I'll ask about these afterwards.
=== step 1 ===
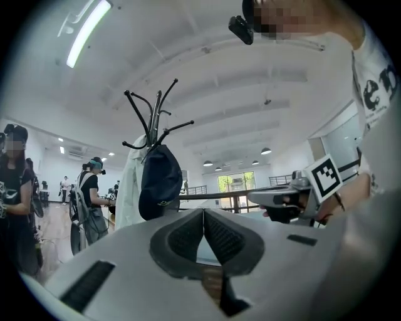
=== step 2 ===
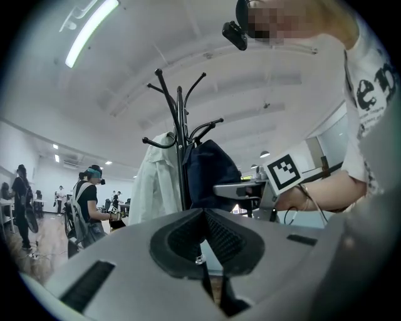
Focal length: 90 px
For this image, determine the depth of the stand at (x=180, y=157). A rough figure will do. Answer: 0.3m
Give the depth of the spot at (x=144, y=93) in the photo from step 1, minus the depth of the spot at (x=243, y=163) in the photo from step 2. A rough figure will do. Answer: -3.9m
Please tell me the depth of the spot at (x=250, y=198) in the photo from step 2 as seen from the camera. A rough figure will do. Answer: 0.2m
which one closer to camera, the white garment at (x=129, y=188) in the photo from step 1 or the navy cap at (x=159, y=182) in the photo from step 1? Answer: The navy cap
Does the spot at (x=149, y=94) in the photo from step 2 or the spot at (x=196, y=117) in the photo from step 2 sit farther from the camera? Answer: The spot at (x=196, y=117) in the photo from step 2
